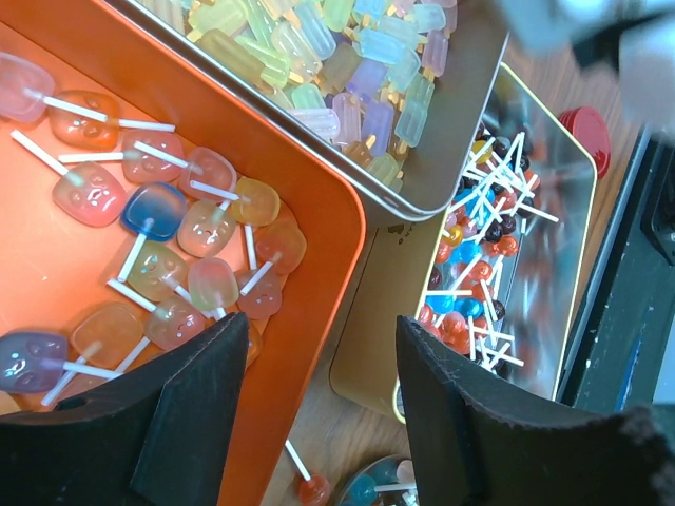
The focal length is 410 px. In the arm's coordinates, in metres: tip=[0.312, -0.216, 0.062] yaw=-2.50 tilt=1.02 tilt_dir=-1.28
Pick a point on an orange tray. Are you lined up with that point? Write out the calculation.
Orange tray: pixel (57, 263)
Where the gripper would land if it went straight down: (317, 323)
Gap right in the image: about -0.084 m
Gap up in the image: about 0.021 m
Image right, in the arm's axes = (cos(yaw), sin(yaw)) = (cos(-2.50), sin(-2.50)) = (-0.801, -0.598)
Image up, in the arm's axes = (-sin(yaw), cos(yaw)) = (0.598, -0.801)
Move = gap right * image right + gap up * image up = -0.084 * (-0.801, -0.598) + 0.021 * (0.598, -0.801) = (0.080, 0.033) m
Target = tip + move = (0.312, -0.216) + (0.080, 0.033) = (0.392, -0.183) m
Length of the move = sqrt(0.080^2 + 0.033^2) = 0.087 m
Lined up (within 0.02 m)? 0.087 >= 0.02, so no
